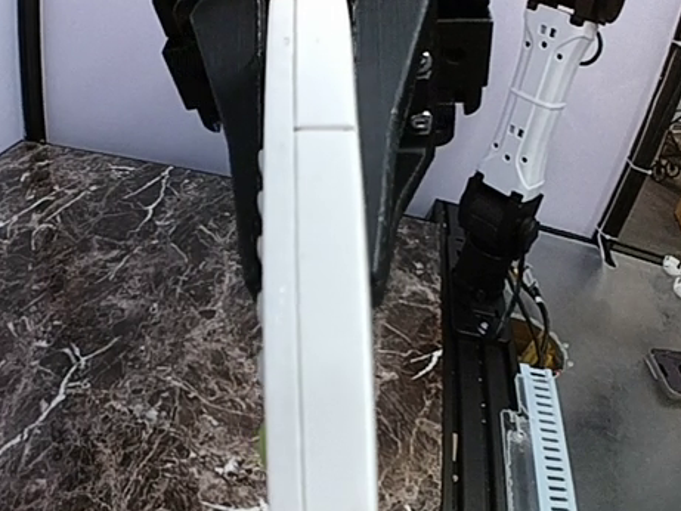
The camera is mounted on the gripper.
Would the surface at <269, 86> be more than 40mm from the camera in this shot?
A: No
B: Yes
B
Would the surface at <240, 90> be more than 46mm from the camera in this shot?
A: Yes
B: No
A
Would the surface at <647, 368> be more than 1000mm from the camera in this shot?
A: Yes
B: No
B
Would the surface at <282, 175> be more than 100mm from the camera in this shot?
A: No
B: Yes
A
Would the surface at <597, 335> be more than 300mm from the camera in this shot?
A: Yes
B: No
A
